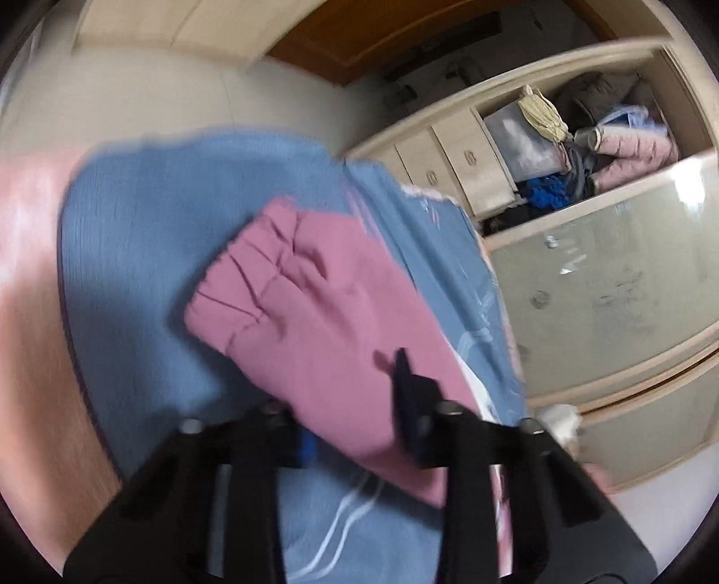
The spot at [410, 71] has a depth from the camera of 180 centimeters.
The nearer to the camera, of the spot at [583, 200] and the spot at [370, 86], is the spot at [583, 200].
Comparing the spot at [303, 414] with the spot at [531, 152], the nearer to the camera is the spot at [303, 414].
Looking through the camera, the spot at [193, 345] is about 9 centimeters away.
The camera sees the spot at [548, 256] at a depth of 89 centimeters.
